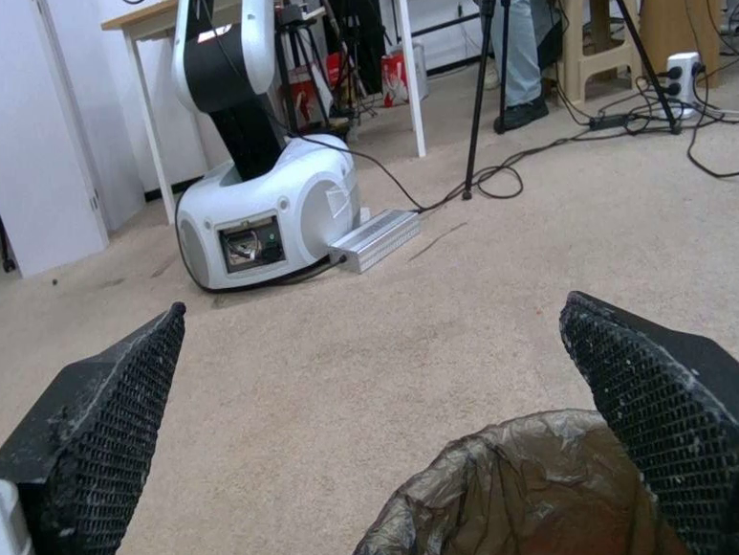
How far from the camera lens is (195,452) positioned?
804 mm

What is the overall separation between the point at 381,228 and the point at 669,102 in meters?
1.074

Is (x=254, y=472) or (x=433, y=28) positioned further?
(x=433, y=28)

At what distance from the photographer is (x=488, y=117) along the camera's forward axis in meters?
2.157

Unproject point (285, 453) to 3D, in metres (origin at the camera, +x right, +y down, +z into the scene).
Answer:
(-0.138, 0.214, 0.753)

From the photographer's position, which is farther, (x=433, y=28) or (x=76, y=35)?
(x=433, y=28)

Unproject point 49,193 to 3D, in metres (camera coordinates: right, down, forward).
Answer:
(-1.423, -0.279, 1.957)

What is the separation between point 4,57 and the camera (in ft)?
5.830

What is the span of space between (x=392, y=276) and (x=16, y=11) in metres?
1.755

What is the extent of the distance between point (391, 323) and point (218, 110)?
672 mm

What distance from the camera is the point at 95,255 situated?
2007 millimetres

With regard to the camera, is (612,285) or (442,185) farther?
(442,185)

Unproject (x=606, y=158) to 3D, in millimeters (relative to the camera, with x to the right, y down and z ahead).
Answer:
(732, -277, 1489)

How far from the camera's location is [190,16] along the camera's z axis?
1.194 meters

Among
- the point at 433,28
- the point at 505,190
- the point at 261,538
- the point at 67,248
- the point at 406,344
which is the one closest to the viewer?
the point at 261,538

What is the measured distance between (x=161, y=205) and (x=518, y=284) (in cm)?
203.0

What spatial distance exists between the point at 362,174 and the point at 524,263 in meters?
0.986

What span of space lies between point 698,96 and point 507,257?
109.1 cm

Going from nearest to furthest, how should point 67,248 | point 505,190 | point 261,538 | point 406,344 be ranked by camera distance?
point 261,538
point 406,344
point 505,190
point 67,248

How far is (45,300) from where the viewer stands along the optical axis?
1668 mm

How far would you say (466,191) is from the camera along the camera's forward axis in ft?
4.833

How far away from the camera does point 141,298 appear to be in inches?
56.98

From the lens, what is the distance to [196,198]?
4.189ft
